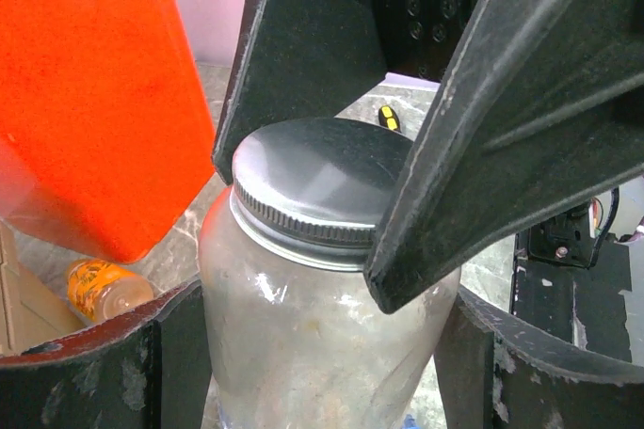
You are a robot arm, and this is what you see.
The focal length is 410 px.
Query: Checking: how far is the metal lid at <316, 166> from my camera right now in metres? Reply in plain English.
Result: The camera is 0.093 m from the metal lid at <316, 166>.
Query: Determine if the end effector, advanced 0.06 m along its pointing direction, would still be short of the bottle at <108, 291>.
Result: Yes.
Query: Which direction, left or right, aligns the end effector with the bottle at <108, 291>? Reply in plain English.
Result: Left.
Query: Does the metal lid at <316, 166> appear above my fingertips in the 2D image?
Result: Yes.
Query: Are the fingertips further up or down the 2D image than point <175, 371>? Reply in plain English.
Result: In the 2D image, the fingertips appear further up.
